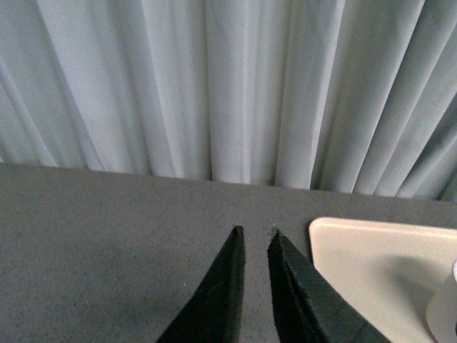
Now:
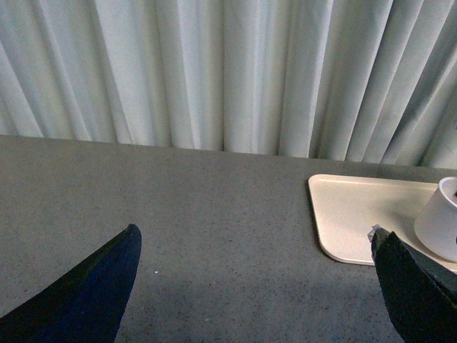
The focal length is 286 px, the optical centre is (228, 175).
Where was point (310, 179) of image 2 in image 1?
[311, 223]
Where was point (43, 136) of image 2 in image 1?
[2, 160]
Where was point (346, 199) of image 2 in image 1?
[357, 252]
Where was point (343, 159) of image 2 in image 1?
[350, 191]
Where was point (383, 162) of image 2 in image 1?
[398, 195]
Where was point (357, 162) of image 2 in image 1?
[367, 195]
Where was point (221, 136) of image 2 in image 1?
[207, 162]
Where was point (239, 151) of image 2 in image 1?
[228, 180]
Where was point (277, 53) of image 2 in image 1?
[272, 69]
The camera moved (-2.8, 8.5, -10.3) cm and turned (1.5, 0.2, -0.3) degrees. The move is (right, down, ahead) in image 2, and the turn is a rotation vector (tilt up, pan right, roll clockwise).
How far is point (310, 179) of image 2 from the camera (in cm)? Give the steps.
In image 1: (311, 223)
Lens distortion: small
With the camera's turn undone = (311, 223) rotated by (-1.5, -0.2, 0.3) degrees = (310, 231)
Parallax in y = 231 - 179 = 52 px
Pixels from centre = 231 - 175 = 56 px
Depth = (focal length × move down - pixels from centre × move ahead) / parallax = (286 × 8.5 - 56 × (-10.3)) / 52 = (2431 - (-576.8)) / 52 = 3007.8 / 52 = 57.8 cm
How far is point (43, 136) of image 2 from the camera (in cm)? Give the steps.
In image 1: (2, 160)
Lens distortion: small
With the camera's turn undone = (2, 160) rotated by (-1.5, -0.2, 0.3) degrees = (1, 166)
Parallax in x = 1 - 43 = -42 px
Pixels from centre = 1 - 228 = -227 px
Depth = (focal length × move right - pixels from centre × move ahead) / parallax = (286 × (-2.8) - (-227) × (-10.3)) / (-42) = (-800.8 - 2338.1) / (-42) = -3138.9 / (-42) = 74.7 cm
